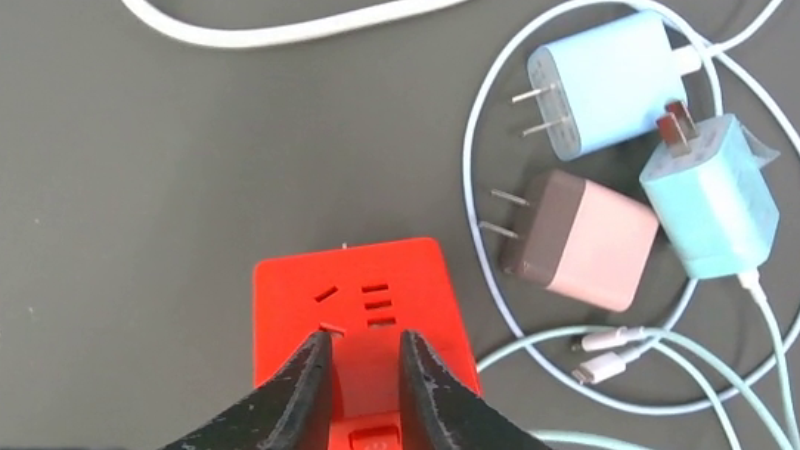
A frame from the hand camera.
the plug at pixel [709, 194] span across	4.2 centimeters
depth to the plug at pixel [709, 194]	18.8 centimeters
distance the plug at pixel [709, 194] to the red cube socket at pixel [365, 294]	11.9 centimeters
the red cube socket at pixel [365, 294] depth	16.5 centimeters
